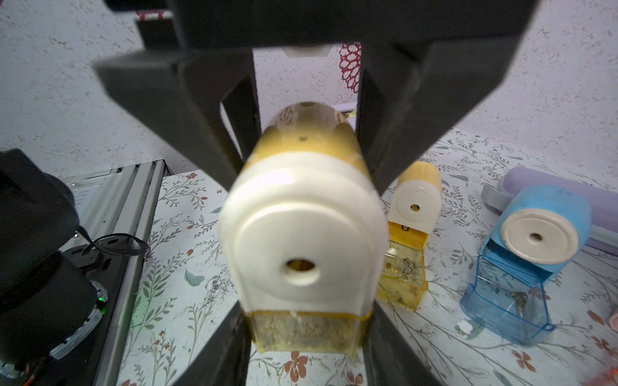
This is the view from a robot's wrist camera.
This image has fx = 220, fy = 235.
- relative depth the tray @ <284, 329> wrt the spot at pixel <303, 205> (centimetres): 3.0
- the shavings @ <520, 299> distance to camera (centimetres): 21.1
- Euclidean the tray @ <284, 329>–the shavings @ <520, 299> (centimetres): 26.1
- camera-to-sharpener @ <302, 233> distance (centimetres): 5.0
